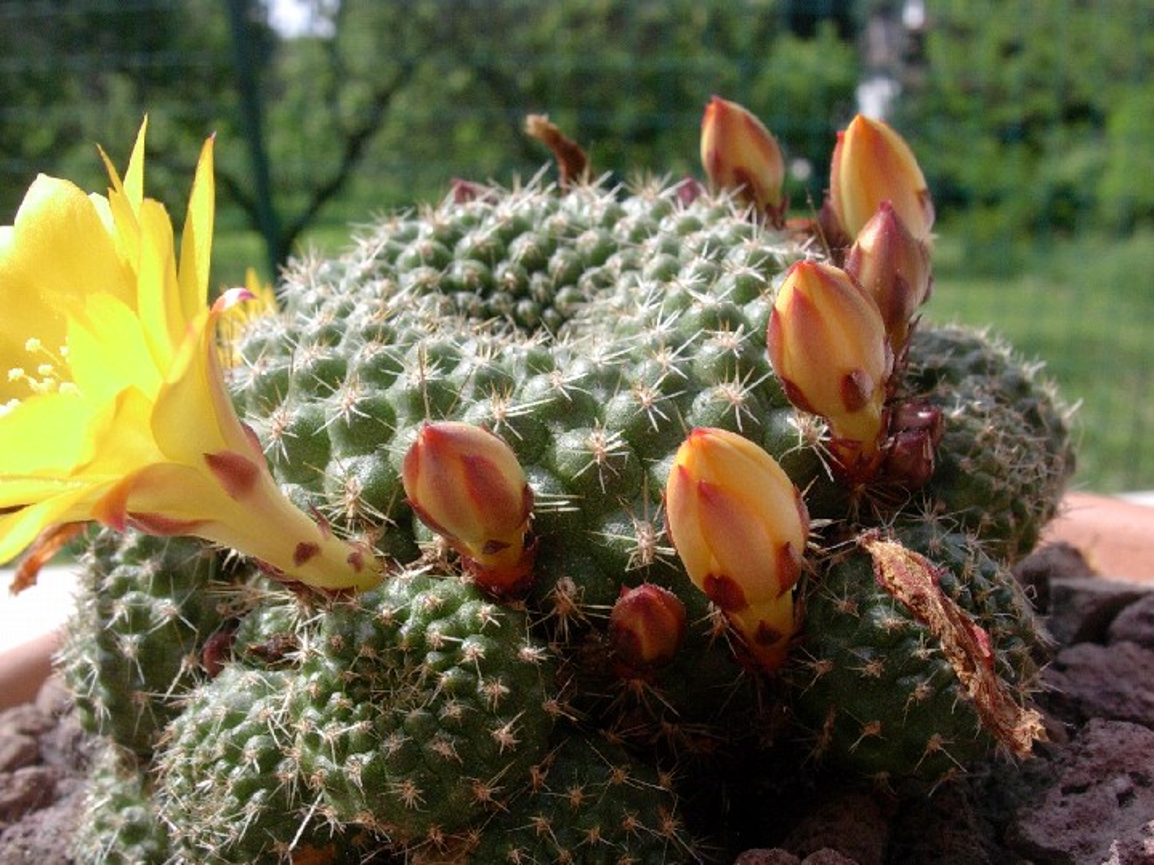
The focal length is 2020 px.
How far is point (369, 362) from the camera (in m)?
0.204
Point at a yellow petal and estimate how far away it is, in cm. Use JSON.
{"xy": [197, 236], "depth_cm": 17.5}
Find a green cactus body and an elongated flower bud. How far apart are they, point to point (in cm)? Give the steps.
Green cactus body: at (537, 394), depth ≈ 19.7 cm
Elongated flower bud: at (739, 534), depth ≈ 17.8 cm
Difference across the image ≈ 2.2 cm
Depth difference = 19.7 - 17.8 = 1.9 cm
Straight-line distance = √(difference across the image² + depth difference²) = √(2.2² + 1.9²) = 2.9 cm
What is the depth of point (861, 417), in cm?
19.3
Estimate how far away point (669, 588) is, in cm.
19.4
